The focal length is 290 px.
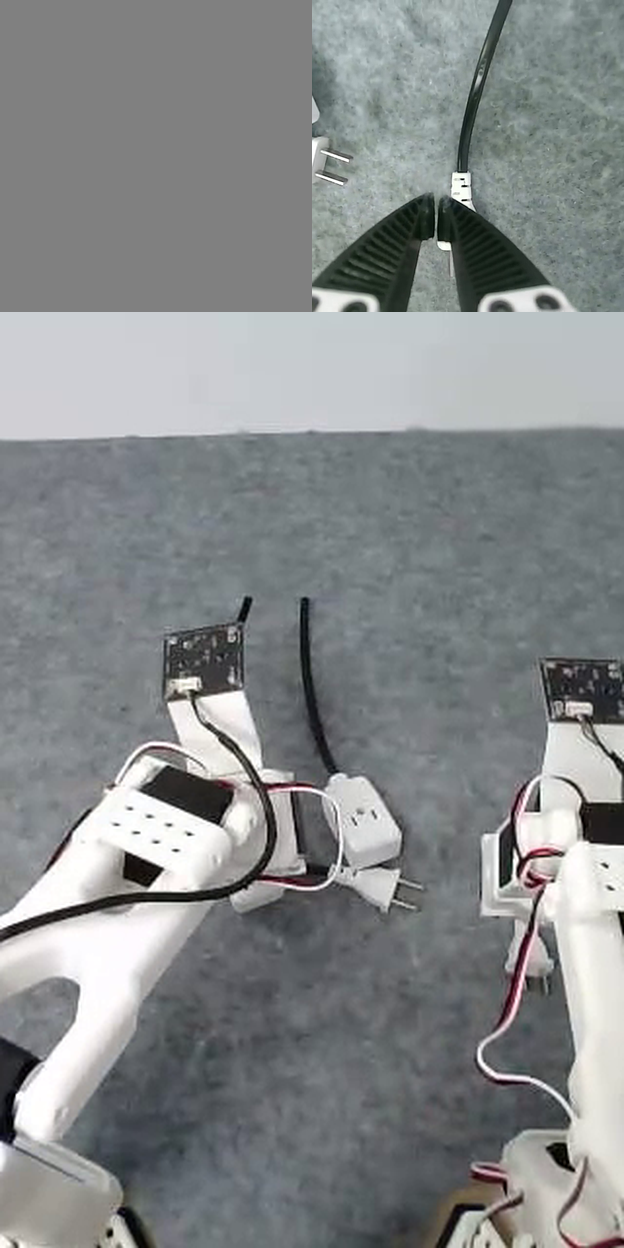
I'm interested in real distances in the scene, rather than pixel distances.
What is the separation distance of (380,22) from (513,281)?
124 mm

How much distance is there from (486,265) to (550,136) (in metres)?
0.082

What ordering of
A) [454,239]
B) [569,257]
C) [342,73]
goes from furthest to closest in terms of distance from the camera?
[569,257], [342,73], [454,239]

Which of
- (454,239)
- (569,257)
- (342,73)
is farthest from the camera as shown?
(569,257)

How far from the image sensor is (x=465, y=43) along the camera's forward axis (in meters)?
0.139

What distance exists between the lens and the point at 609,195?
0.513ft

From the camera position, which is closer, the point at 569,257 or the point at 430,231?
the point at 430,231

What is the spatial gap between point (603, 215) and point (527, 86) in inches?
3.15

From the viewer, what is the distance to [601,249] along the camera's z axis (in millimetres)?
163

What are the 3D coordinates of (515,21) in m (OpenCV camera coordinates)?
(0.022, -0.063, 0.137)

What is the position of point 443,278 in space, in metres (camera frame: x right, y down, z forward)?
(-0.014, 0.070, 0.166)

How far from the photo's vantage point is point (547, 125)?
5.83 inches

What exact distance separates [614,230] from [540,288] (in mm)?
101

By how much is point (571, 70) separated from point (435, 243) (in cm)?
11.3

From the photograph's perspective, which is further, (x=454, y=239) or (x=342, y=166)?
(x=342, y=166)

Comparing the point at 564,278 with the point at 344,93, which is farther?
the point at 564,278

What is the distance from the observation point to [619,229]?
0.527ft

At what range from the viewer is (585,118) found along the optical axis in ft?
0.483

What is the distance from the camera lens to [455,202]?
0.408 feet

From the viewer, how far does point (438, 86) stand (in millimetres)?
144

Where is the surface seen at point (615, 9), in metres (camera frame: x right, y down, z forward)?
(0.067, -0.067, 0.136)

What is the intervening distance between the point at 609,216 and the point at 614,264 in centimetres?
2.9

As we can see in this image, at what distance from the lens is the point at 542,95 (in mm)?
144
